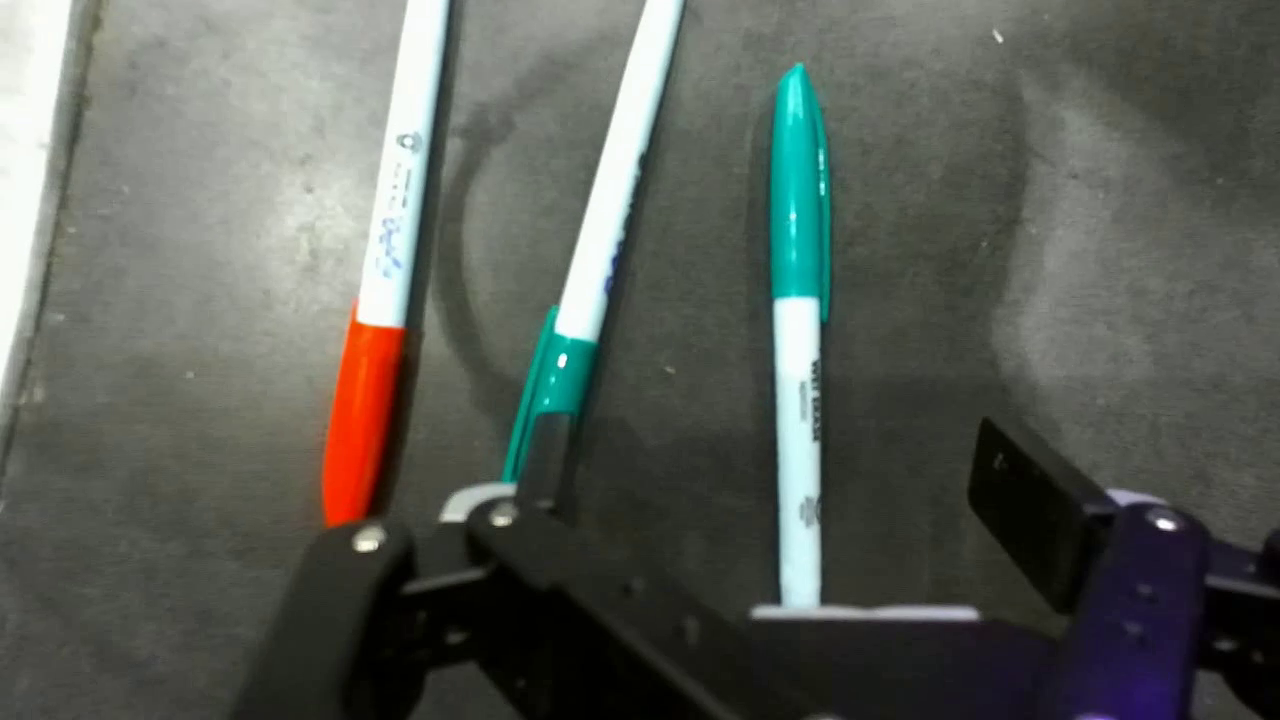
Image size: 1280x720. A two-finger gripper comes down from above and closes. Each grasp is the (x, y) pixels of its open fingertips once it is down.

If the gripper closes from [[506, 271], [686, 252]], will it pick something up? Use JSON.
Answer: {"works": false, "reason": "slips"}

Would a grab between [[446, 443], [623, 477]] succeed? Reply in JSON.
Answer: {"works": false, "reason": "slips"}

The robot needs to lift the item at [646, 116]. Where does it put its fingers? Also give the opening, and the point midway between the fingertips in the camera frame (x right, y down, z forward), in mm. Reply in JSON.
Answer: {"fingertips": [[517, 218], [676, 304]], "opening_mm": 43, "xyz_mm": [-11, -24, 174]}

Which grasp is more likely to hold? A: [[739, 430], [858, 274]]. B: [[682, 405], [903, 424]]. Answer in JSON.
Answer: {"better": "B", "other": "slips"}

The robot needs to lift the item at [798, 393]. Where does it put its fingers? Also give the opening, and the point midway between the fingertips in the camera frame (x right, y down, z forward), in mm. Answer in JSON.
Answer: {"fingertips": [[706, 347], [888, 354]], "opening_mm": 43, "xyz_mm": [37, -2, 174]}

